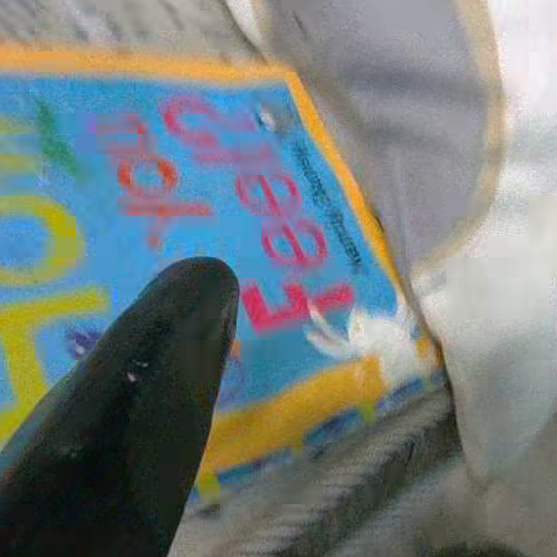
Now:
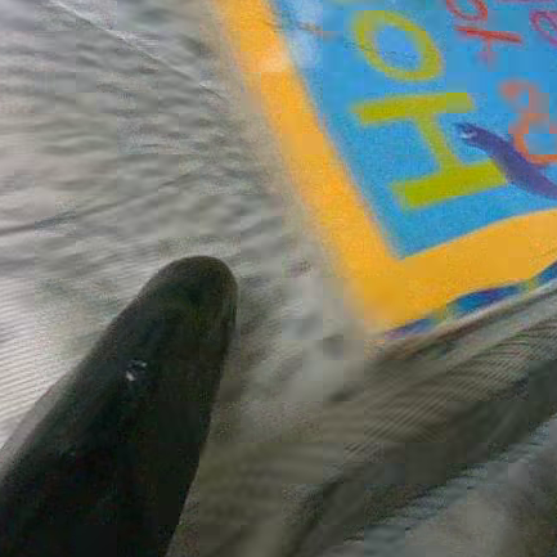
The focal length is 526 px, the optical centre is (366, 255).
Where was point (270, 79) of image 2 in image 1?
out of view
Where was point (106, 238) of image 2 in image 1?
out of view
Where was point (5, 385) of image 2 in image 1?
out of view
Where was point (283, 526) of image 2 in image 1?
out of view
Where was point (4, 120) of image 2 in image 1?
out of view
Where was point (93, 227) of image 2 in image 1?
out of view
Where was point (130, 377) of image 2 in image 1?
on the gripper
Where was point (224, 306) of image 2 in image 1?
on the gripper
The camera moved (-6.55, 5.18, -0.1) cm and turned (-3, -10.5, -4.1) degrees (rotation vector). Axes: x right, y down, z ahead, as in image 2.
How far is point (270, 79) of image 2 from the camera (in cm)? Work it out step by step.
In image 1: out of view, so can't triangulate
Depth by eye ~ 13.3 cm
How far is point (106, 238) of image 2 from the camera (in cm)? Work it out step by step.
In image 1: out of view, so can't triangulate
Depth by eye ~ 10.4 cm
